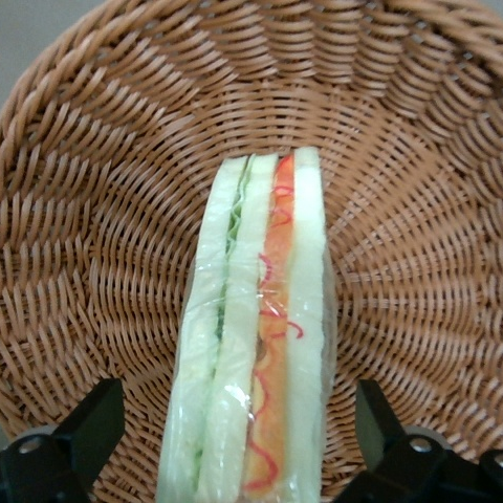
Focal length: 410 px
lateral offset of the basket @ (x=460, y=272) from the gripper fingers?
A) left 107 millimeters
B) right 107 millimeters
B
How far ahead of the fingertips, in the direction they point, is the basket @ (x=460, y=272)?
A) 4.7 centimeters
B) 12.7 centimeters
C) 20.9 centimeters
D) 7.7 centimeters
A
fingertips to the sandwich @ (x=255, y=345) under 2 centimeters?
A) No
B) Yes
A
